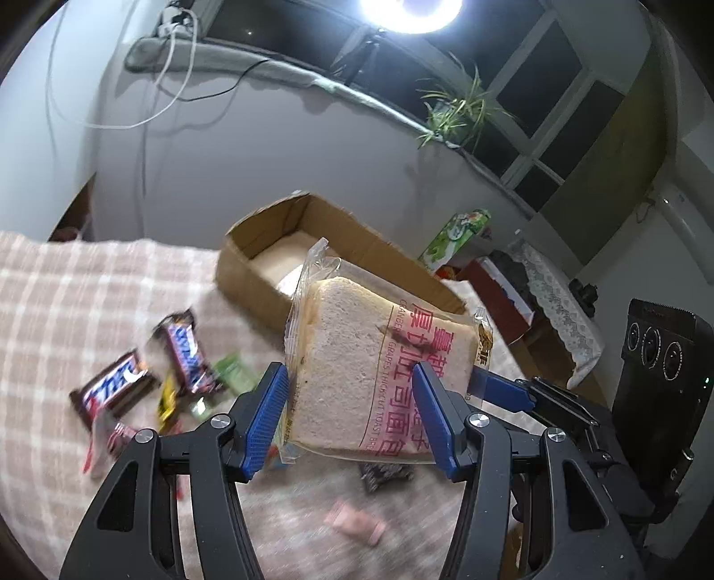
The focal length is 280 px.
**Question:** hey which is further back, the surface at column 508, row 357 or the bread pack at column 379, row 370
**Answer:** the surface at column 508, row 357

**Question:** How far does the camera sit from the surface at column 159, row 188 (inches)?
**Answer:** ~19.7 inches

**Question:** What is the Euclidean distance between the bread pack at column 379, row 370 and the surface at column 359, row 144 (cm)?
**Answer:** ~63.0 centimetres

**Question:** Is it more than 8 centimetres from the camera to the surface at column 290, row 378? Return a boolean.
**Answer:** true

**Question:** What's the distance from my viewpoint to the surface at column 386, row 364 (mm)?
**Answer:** ~121 millimetres

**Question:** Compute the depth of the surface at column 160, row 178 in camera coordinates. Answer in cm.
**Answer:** ~48.3 centimetres

